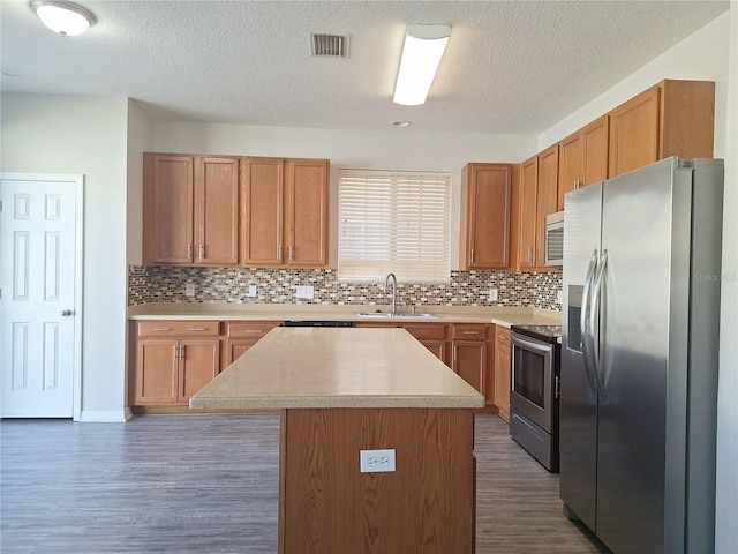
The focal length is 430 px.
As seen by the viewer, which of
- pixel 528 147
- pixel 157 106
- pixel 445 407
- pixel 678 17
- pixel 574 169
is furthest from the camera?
pixel 528 147

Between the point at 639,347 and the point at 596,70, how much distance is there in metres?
2.26

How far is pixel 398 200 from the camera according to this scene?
4758 millimetres

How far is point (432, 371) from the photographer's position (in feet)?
5.73

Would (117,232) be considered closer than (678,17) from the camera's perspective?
No

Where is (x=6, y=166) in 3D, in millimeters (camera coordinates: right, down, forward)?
(-3132, -951, 3723)

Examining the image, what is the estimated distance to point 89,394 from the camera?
382 cm

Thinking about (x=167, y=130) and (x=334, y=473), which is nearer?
(x=334, y=473)

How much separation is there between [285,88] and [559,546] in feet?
11.8

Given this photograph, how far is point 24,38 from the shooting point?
285cm

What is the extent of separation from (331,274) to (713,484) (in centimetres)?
354

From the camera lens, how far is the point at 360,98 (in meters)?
3.71

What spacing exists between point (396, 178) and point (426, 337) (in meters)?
1.79

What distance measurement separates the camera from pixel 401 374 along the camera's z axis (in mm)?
1677

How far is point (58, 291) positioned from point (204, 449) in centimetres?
198

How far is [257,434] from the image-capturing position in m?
3.58

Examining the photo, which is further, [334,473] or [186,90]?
[186,90]

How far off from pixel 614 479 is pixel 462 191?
3239 mm

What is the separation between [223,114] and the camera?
166 inches

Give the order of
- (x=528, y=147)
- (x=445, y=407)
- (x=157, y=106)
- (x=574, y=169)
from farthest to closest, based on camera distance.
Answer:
(x=528, y=147) > (x=157, y=106) > (x=574, y=169) > (x=445, y=407)

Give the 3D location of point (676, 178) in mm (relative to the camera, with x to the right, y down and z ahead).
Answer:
(1241, -398, 1741)

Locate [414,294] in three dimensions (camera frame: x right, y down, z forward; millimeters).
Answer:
(501, 197, 4742)

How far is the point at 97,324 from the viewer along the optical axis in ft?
12.5
